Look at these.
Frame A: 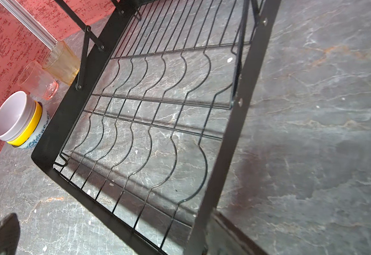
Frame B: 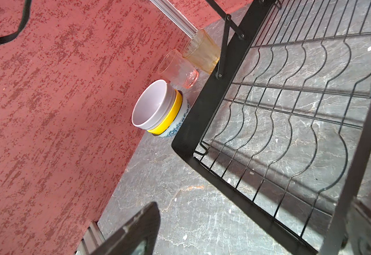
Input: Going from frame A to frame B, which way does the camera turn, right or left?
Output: left
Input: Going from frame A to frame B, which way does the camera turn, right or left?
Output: left
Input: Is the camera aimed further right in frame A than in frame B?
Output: yes
